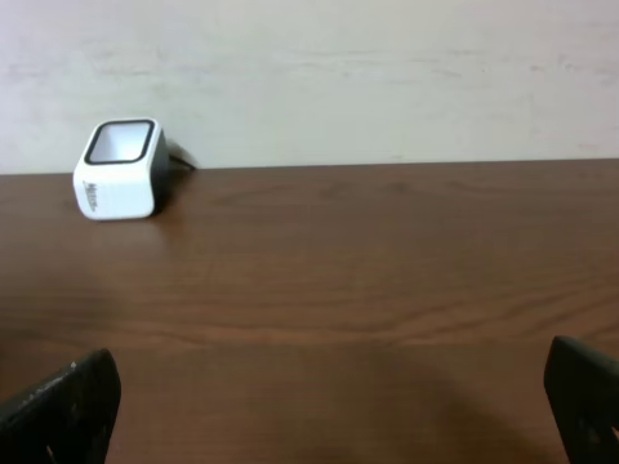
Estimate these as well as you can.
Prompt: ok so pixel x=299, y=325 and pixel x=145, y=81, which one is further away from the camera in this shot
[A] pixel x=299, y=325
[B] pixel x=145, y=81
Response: [B]

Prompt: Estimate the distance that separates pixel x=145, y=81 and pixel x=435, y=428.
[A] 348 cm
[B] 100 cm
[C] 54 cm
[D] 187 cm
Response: [C]

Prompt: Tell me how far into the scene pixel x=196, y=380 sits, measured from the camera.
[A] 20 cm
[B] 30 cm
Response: [B]

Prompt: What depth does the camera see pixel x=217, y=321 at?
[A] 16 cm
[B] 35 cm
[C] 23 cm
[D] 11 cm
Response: [B]

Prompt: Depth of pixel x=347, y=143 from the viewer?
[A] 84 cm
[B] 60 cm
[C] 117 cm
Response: [B]

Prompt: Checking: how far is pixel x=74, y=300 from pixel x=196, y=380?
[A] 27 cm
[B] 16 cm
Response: [B]

